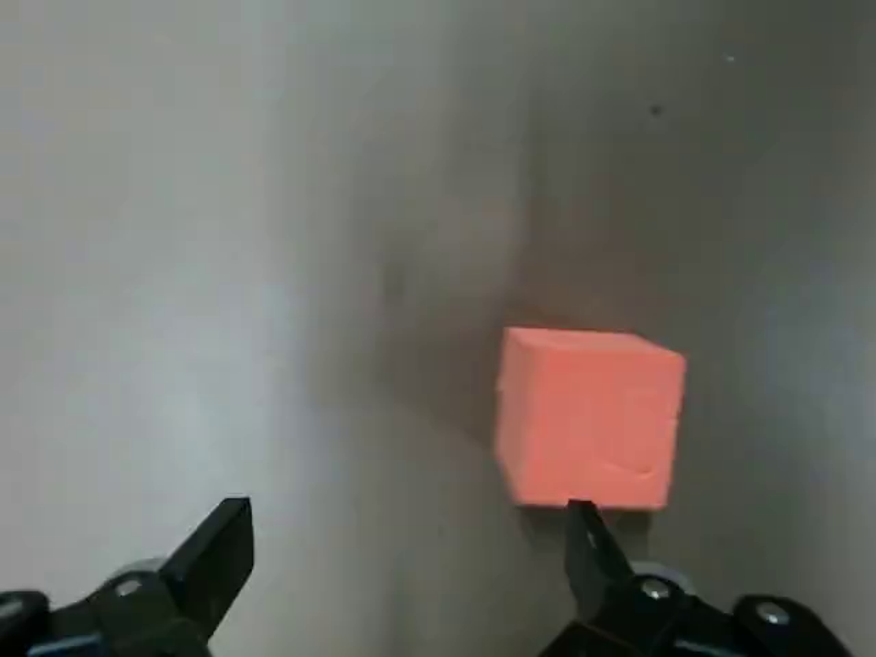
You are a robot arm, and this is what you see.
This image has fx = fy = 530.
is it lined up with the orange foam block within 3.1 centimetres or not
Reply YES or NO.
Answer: NO
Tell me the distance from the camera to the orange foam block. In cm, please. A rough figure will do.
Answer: The orange foam block lies at roughly 20 centimetres from the camera.
